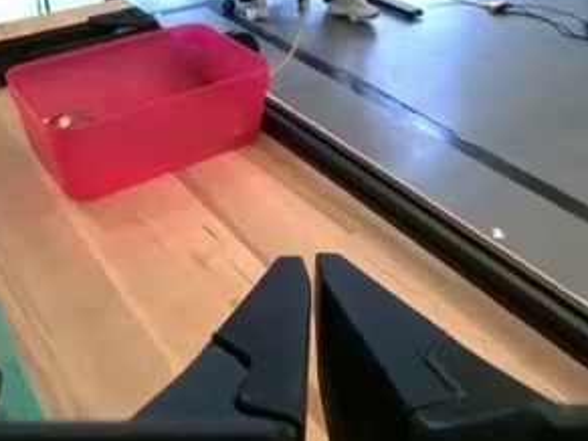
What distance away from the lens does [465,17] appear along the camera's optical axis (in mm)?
3151

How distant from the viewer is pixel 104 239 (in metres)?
0.440

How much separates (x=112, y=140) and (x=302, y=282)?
0.393 metres

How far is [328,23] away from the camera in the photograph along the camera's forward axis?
3.083 meters

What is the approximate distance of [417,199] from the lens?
458 millimetres

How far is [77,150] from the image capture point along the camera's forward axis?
44.6 cm

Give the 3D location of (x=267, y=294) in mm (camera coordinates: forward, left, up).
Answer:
(88, 4, -10)

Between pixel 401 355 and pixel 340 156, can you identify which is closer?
pixel 401 355

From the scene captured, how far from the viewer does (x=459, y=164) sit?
2118mm

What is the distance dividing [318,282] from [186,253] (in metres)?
0.345

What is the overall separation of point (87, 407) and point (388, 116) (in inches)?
83.67

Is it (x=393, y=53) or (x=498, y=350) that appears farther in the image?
(x=393, y=53)

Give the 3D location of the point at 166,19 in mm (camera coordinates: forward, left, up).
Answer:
(3053, 616, 970)

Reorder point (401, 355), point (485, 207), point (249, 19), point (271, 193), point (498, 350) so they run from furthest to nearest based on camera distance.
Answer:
point (249, 19)
point (485, 207)
point (271, 193)
point (498, 350)
point (401, 355)

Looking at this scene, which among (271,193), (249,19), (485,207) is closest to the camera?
(271,193)

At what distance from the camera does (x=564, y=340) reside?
0.376m

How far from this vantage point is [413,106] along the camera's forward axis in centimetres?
243.1

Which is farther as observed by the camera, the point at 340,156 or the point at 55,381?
the point at 340,156

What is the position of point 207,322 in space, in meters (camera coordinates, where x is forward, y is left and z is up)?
(0.385, 0.051, -0.059)

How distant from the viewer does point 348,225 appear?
462 millimetres

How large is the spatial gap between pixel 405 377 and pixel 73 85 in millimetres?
526

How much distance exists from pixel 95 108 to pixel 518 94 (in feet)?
7.340

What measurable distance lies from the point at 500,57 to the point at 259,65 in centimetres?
250.3
